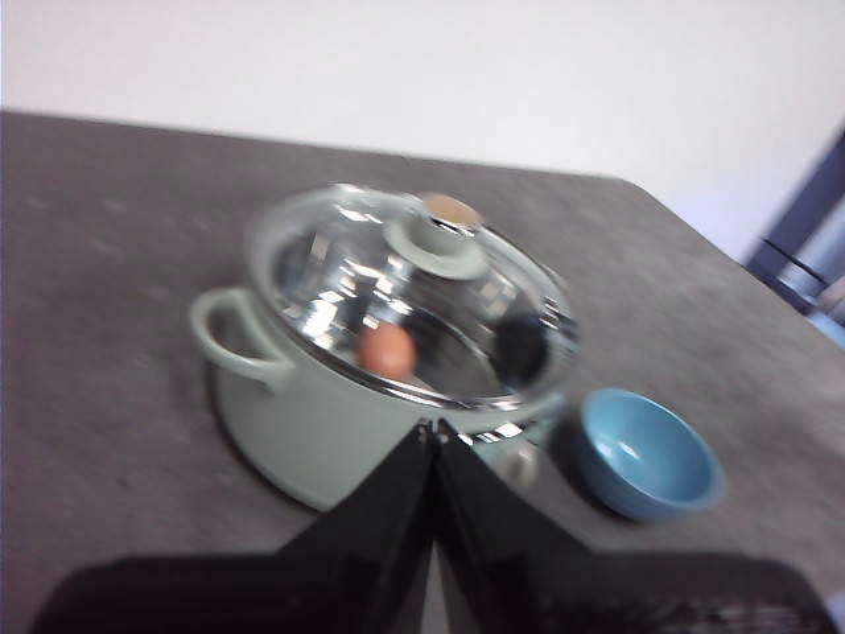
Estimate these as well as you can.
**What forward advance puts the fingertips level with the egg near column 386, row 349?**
0.279 m

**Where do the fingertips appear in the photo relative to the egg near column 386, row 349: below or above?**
below

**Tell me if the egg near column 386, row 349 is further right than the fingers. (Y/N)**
N

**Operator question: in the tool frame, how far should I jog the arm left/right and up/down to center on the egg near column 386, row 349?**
left: 0.033 m and down: 0.100 m

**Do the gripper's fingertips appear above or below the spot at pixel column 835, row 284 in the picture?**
below

